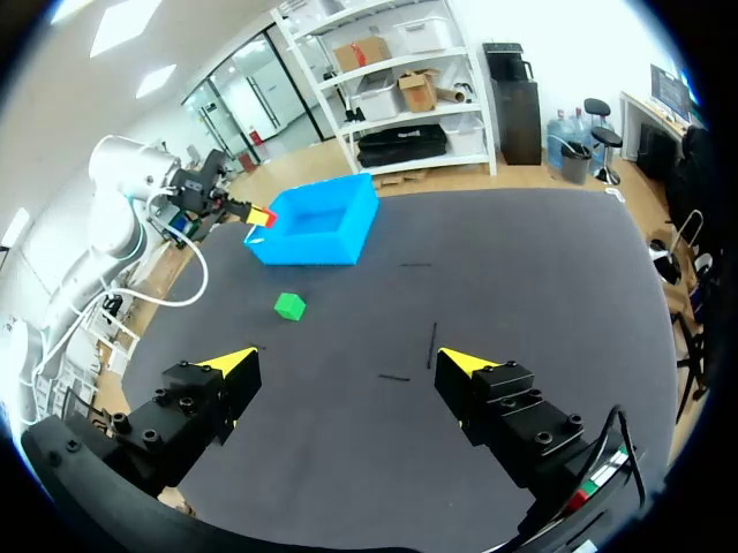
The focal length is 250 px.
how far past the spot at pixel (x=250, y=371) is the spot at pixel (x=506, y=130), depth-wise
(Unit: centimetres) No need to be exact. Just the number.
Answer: 122
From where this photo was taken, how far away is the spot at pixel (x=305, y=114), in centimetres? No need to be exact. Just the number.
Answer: 326
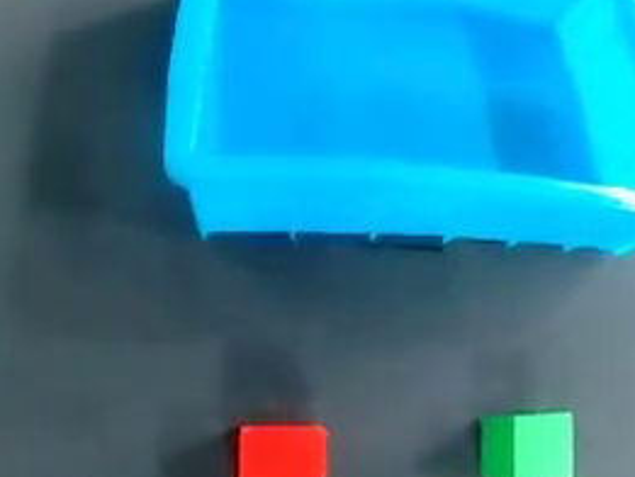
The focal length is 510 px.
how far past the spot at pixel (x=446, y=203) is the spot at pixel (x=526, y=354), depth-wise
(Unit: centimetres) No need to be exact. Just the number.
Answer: 3
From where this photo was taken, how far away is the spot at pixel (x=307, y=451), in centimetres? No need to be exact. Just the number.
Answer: 16
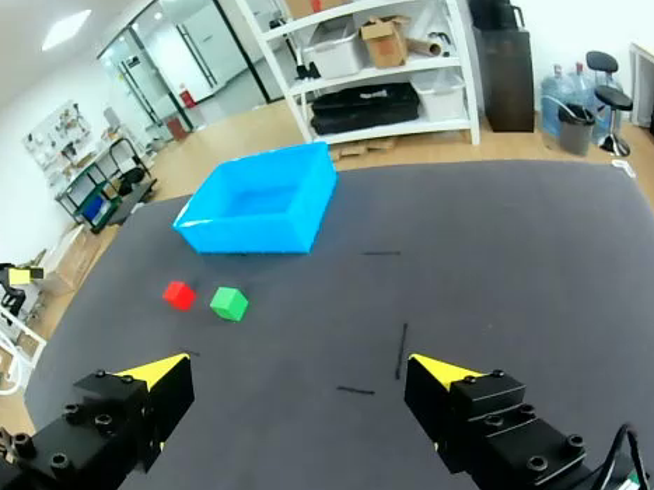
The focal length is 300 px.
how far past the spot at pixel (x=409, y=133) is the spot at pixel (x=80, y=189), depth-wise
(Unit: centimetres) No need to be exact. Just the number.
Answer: 109
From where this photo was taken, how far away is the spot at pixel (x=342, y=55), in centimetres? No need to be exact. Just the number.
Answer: 139
